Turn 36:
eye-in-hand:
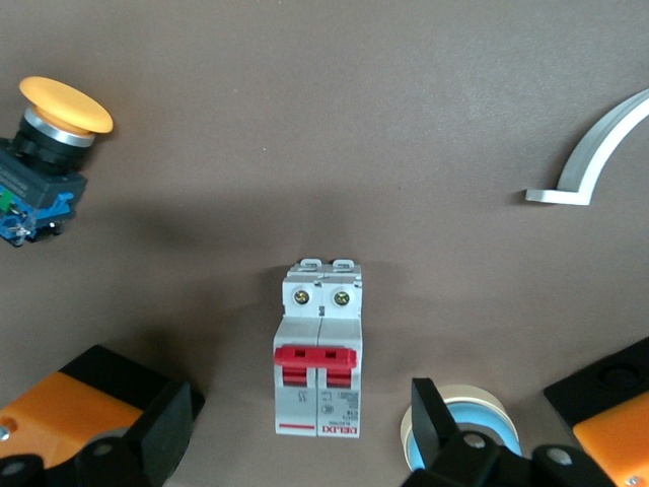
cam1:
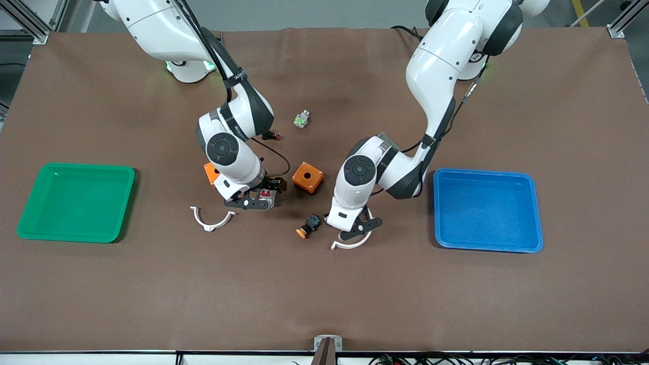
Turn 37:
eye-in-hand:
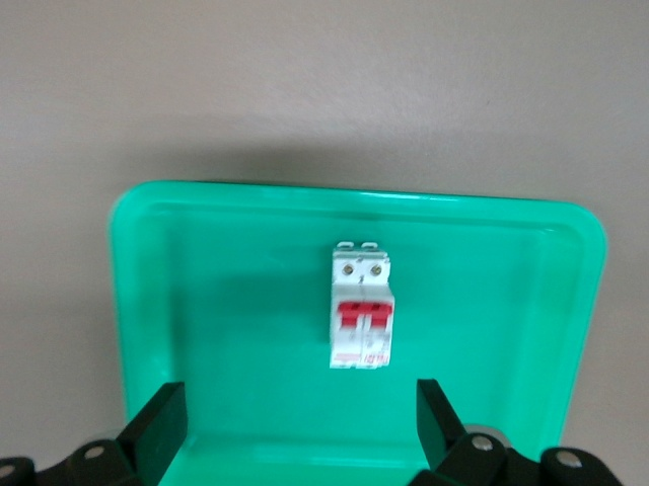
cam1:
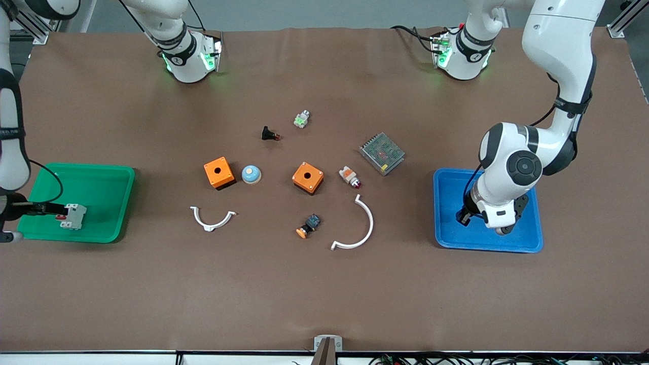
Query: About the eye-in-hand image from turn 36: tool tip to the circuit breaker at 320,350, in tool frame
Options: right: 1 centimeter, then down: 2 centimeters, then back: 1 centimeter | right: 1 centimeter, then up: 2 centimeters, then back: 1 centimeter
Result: right: 1 centimeter, then up: 2 centimeters, then back: 1 centimeter
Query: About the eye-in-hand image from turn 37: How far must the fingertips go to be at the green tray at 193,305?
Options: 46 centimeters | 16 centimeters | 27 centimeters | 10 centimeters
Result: 16 centimeters
